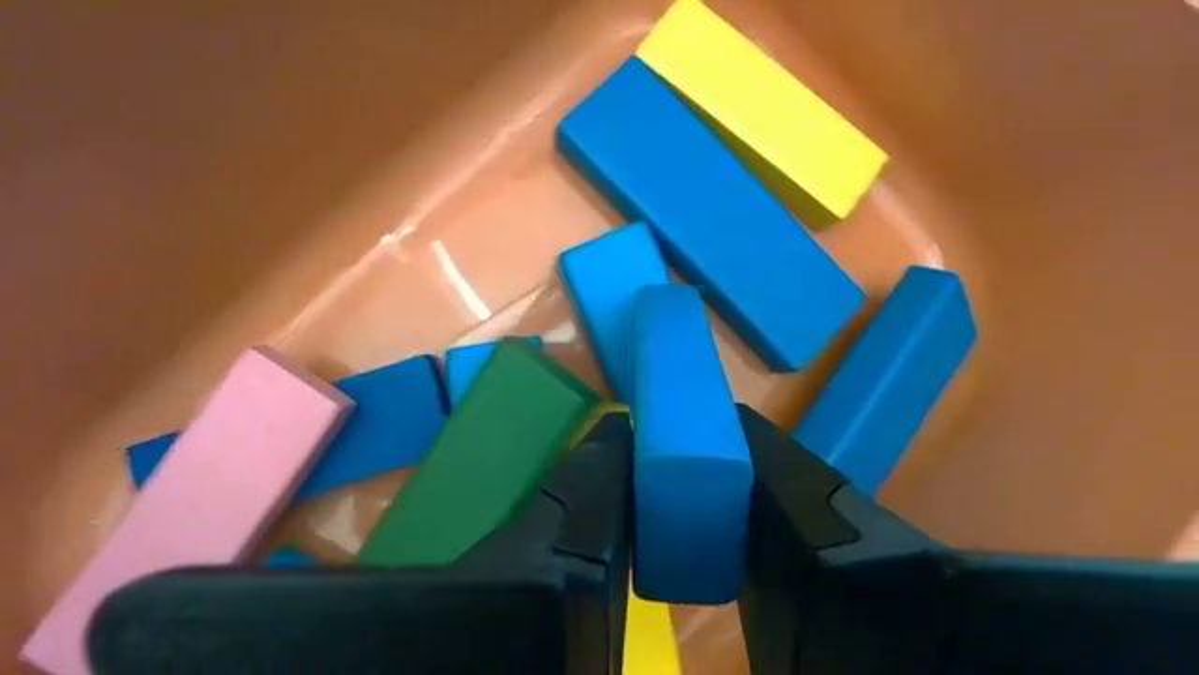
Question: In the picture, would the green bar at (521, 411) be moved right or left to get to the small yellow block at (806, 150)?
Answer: right

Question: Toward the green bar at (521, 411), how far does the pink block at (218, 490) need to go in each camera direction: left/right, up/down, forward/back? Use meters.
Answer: right 0.060; up 0.015; forward 0.012

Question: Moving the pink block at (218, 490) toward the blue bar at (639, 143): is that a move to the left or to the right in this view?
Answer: right

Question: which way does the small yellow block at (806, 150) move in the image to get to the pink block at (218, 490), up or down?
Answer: down

